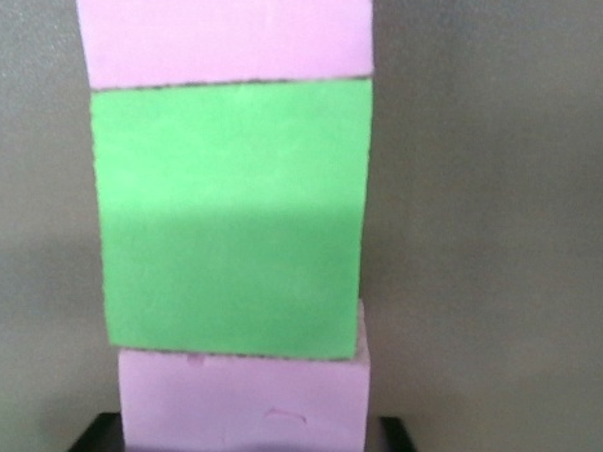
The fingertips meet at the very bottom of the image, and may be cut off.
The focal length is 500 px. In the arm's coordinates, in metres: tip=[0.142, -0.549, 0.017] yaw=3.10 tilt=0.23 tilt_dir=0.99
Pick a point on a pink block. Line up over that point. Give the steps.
Pink block: at (172, 13)
Going straight down, the gripper lands at: (250, 447)
Gap right in the picture ≈ -0.004 m
Gap up in the picture ≈ 0.126 m
Picture right, in the arm's axes = (cos(yaw), sin(yaw)) = (cos(3.10), sin(3.10)) = (-0.999, 0.042)
Picture up, in the arm's axes = (-sin(yaw), cos(yaw)) = (-0.042, -0.999)
Move = gap right × picture right + gap up × picture up = -0.004 × (-0.999, 0.042) + 0.126 × (-0.042, -0.999) = (-0.001, -0.126) m
Target = tip + move = (0.142, -0.549) + (-0.001, -0.126) = (0.141, -0.675) m
Length of the move = √((-0.001)² + (-0.126)²) = 0.126 m
Lined up before the move (within 0.02 m)? 0.126 ≥ 0.02, so no
